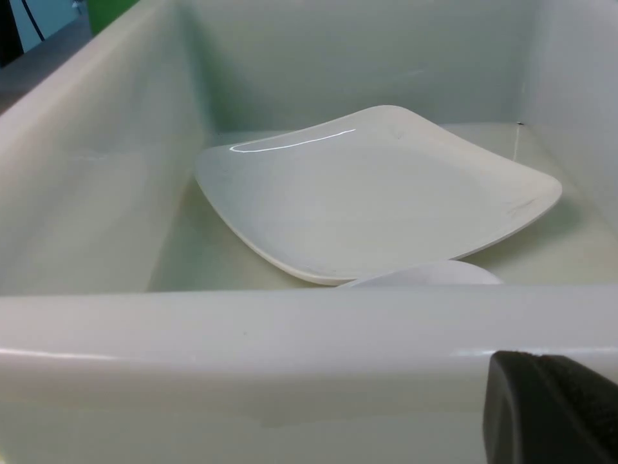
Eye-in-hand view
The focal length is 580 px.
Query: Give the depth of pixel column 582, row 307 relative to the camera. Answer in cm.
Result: 14.7 centimeters
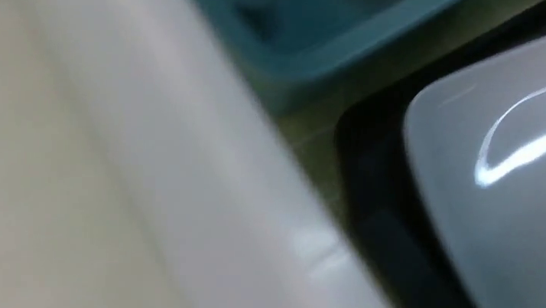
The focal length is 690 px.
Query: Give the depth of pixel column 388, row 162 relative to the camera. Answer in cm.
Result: 40.2 centimeters
